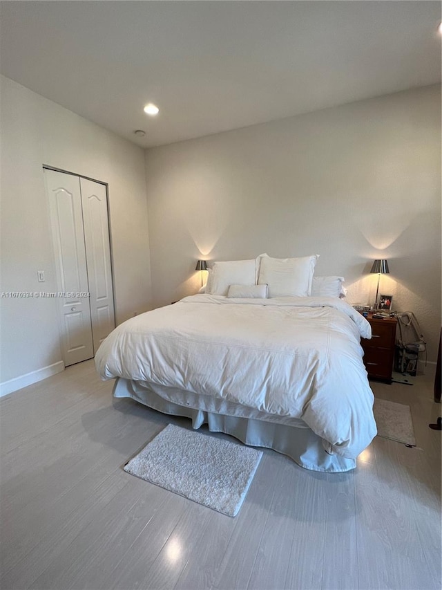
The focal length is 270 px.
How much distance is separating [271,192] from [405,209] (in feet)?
4.78

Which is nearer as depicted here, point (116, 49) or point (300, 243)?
point (116, 49)

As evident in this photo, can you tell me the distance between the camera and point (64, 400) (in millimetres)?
2326

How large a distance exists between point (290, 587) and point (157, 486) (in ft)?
2.46

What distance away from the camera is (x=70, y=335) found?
9.98ft

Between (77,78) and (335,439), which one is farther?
(77,78)

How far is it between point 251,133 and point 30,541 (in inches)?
157

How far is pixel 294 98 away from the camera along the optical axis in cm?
276

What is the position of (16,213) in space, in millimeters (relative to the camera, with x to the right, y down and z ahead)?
(-1865, -745, 2441)

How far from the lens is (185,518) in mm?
1264

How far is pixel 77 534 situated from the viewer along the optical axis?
3.92 feet

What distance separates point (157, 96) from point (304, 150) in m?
1.70

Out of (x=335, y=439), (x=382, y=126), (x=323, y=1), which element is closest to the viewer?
(x=335, y=439)

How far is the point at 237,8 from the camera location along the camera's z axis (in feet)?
5.66

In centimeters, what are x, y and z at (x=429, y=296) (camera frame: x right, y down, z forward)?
(214, 1, 274)

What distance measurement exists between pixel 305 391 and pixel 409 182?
2573mm

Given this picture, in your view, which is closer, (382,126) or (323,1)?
(323,1)

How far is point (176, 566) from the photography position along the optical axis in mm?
1065

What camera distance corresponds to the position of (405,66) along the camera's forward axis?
2279 millimetres

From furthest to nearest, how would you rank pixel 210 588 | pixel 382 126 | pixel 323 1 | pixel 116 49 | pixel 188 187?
1. pixel 188 187
2. pixel 382 126
3. pixel 116 49
4. pixel 323 1
5. pixel 210 588

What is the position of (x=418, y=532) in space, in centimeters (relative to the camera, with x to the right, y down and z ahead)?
(87, 105, 118)

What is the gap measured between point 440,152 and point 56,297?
413cm

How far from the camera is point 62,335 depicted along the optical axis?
295 cm
